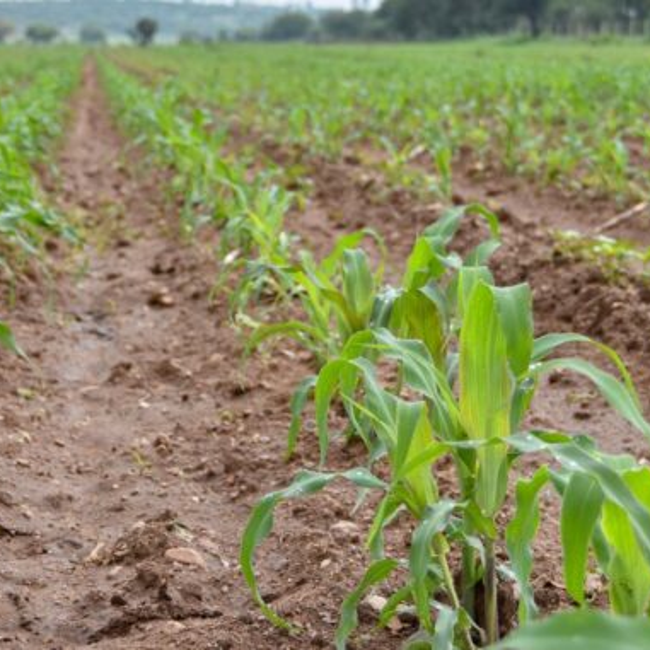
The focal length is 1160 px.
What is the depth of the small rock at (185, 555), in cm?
297.4
